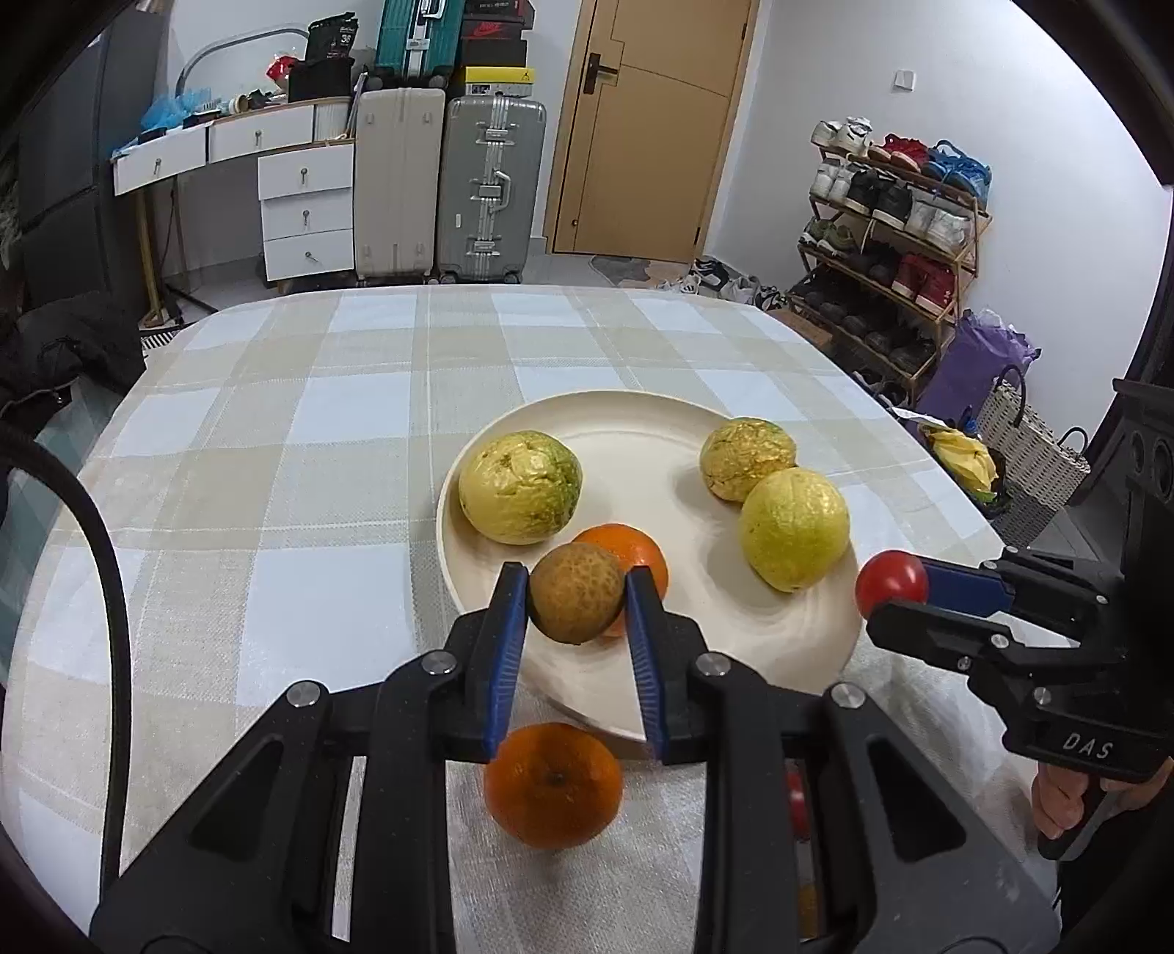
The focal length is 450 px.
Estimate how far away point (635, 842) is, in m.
0.108
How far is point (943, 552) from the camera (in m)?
0.238
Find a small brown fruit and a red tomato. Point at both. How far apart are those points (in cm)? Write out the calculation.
Small brown fruit: pixel (577, 584), depth ~ 10.9 cm
Red tomato: pixel (894, 574), depth ~ 12.3 cm
Difference across the image ~ 11.0 cm
Depth difference = 12.3 - 10.9 = 1.4 cm
Distance = sqrt(difference across the image**2 + depth difference**2) = sqrt(11.0**2 + 1.4**2) = 11.1 cm
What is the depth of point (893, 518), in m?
0.257
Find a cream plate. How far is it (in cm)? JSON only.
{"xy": [633, 442], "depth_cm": 25.7}
